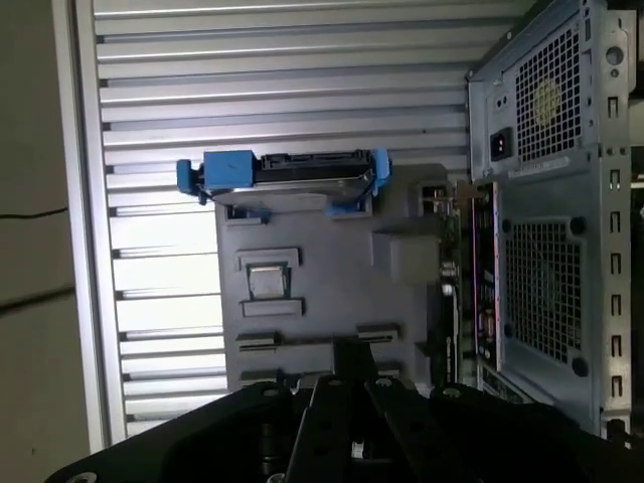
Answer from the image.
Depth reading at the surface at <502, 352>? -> Roughly 320 mm from the viewpoint.
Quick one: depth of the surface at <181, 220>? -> Approximately 371 mm.
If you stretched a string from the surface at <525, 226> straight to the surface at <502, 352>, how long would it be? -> About 108 mm, straight-line.
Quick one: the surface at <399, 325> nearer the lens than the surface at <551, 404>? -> No.
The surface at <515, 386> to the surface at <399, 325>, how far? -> ~108 mm
